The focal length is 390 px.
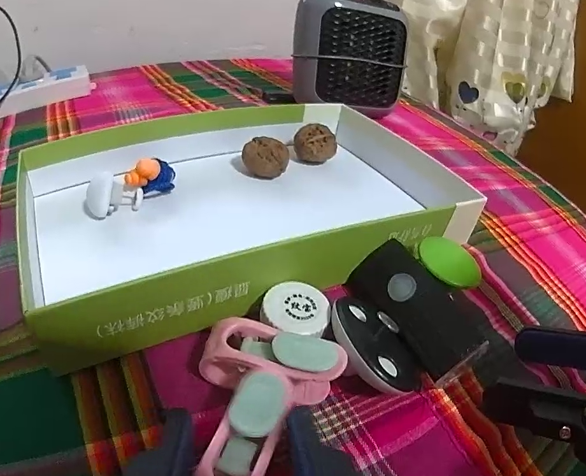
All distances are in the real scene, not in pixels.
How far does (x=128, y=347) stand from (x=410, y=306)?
11.2 centimetres

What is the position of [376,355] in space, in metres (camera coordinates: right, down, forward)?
(0.030, 0.040, 0.130)

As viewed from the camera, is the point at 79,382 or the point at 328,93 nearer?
the point at 79,382

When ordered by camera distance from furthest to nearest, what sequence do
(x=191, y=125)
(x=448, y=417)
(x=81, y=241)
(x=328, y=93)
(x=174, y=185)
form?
(x=328, y=93) > (x=191, y=125) > (x=174, y=185) > (x=81, y=241) > (x=448, y=417)

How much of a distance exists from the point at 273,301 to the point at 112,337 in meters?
0.061

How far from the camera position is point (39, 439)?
101 mm

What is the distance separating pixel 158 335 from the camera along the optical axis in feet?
0.444

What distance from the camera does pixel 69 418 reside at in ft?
0.361

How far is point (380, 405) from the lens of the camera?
0.452ft

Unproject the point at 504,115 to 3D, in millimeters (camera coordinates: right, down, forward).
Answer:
(484, -301, 780)

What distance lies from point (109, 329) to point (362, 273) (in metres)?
0.111

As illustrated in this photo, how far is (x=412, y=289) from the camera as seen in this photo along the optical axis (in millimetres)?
159

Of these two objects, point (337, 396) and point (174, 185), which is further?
point (174, 185)

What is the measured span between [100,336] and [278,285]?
0.232ft

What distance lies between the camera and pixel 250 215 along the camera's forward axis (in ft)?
0.725

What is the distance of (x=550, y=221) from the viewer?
0.314 metres

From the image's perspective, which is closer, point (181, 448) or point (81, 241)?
point (181, 448)

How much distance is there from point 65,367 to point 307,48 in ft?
1.081

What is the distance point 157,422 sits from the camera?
0.117 metres

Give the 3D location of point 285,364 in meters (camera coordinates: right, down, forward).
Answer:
(-0.002, 0.041, 0.122)

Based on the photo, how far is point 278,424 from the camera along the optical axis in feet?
0.347

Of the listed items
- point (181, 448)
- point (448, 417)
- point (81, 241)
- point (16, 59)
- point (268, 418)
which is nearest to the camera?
point (181, 448)

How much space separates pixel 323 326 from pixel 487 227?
187 millimetres
